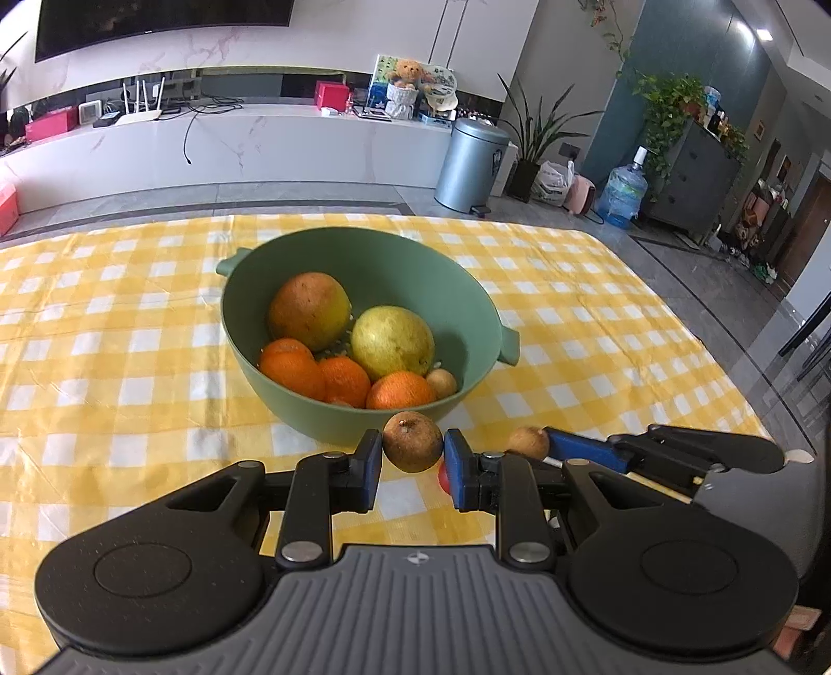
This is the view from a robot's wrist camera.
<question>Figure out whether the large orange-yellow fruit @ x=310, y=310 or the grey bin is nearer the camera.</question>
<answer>the large orange-yellow fruit</answer>
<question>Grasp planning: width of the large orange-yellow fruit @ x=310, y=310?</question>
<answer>roughly 2.4 inches</answer>
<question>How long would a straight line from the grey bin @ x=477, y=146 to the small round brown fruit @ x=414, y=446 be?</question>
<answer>roughly 62.3 inches</answer>
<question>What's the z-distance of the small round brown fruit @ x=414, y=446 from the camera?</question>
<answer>roughly 5.6 inches</answer>
